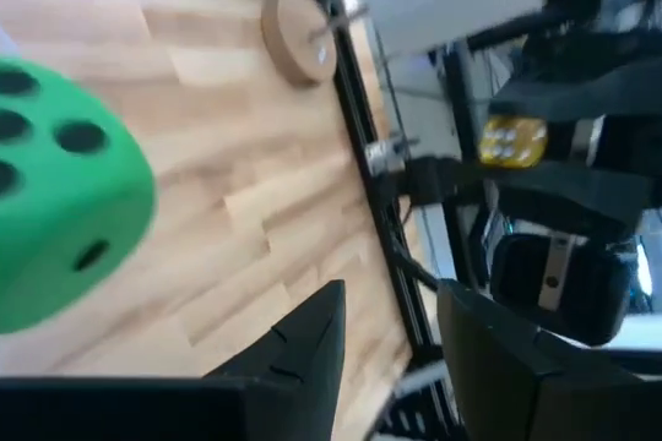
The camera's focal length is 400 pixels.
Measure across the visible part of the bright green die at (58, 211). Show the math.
Physical span ≈ 9.7 cm
Edges: (58, 75), (58, 310)
Apparent span = 310 − 75 = 235 px
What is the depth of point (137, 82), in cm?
40.2
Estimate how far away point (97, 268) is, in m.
0.173
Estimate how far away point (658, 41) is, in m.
0.140
